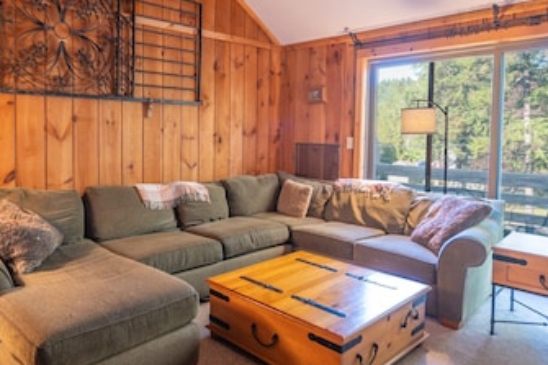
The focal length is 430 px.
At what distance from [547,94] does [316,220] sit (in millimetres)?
2115

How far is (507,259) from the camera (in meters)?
2.80

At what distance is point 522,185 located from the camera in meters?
3.80

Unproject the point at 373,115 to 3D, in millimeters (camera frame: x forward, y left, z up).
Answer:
(4533, -987, 709)

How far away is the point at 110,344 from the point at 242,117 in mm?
3156

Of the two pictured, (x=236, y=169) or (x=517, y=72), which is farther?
(x=236, y=169)

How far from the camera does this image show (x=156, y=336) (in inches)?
78.8

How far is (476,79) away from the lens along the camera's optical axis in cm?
393

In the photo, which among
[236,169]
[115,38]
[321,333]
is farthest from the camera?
[236,169]

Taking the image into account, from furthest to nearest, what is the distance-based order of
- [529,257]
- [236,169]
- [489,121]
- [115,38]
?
[236,169], [489,121], [115,38], [529,257]

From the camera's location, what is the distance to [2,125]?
9.04 feet

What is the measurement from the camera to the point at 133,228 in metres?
3.18

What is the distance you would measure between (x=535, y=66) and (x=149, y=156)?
3276 mm

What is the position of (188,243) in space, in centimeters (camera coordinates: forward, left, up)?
(308, 64, -43)

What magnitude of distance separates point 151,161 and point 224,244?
43.0 inches

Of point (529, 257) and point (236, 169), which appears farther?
point (236, 169)

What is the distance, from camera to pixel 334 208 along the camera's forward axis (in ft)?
13.7

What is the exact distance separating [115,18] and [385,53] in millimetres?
2556

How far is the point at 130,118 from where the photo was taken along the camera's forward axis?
351cm

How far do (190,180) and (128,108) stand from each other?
3.14 ft

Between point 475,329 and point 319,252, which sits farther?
point 319,252

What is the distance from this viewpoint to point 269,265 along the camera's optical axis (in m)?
2.83

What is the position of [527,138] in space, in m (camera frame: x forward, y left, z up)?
(3.74, -2.01, 0.38)
